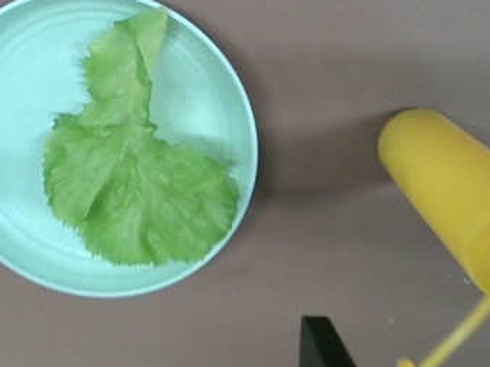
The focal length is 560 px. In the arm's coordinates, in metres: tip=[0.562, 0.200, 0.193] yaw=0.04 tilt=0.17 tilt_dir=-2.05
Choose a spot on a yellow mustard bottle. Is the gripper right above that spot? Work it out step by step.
Yellow mustard bottle: at (489, 215)
Spot straight below the gripper: (183, 137)
Error right in the picture ≈ 0.129 m
Error up in the picture ≈ 0.006 m (as if seen from straight overhead; perspective puts the point's pixel below the landing spot)
Picture right, in the arm's axes = (cos(yaw), sin(yaw)) = (cos(0.04), sin(0.04)) = (0.999, 0.040)
Picture up, in the arm's axes = (-sin(yaw), cos(yaw)) = (-0.040, 0.999)
Move = error right * picture right + error up * picture up = 0.129 * (0.999, 0.040) + 0.006 * (-0.040, 0.999) = (0.129, 0.011) m
Target = tip + move = (0.562, 0.200) + (0.129, 0.011) = (0.691, 0.211) m
Length of the move = sqrt(0.129^2 + 0.011^2) = 0.129 m
Lined up (within 0.02 m)? 0.129 >= 0.02, so no
